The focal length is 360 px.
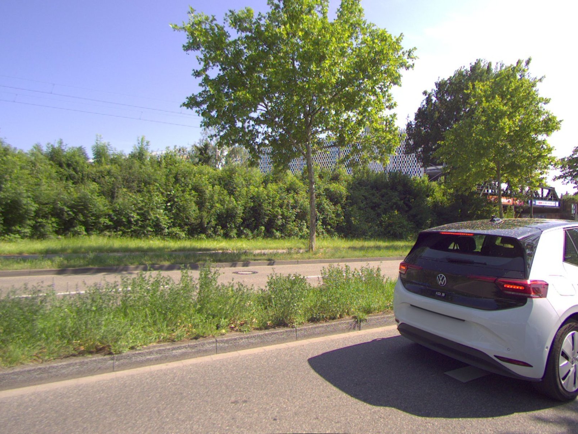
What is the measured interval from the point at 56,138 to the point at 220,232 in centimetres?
1367

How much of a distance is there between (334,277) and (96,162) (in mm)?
27602

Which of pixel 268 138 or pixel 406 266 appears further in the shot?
pixel 268 138

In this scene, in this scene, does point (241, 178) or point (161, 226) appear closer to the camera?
point (161, 226)

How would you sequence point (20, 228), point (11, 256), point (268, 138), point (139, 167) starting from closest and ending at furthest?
point (11, 256) < point (268, 138) < point (20, 228) < point (139, 167)

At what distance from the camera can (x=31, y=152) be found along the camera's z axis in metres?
27.4

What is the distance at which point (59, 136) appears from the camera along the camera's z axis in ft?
87.3

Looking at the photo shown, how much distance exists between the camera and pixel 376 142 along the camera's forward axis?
1749 cm

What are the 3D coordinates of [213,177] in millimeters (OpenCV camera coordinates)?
(-6094, -3082, 29535)

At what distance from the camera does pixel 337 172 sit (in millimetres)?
37729

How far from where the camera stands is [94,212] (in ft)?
72.5

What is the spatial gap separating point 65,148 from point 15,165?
15.4 ft

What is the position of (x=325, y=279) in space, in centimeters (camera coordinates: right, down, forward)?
(63, 102, 608)

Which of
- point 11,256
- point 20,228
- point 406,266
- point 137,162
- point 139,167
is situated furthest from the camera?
point 137,162

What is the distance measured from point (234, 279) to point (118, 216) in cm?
1628

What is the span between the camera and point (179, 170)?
29.1 metres

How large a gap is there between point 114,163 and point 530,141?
2735 cm

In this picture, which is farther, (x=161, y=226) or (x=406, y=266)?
(x=161, y=226)

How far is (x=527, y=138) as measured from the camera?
21.6 meters

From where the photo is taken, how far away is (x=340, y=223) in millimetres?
29516

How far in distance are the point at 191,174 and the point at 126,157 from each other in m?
5.14

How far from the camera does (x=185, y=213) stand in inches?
958

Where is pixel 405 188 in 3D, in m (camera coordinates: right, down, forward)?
(12.77, -2.94, 38.13)
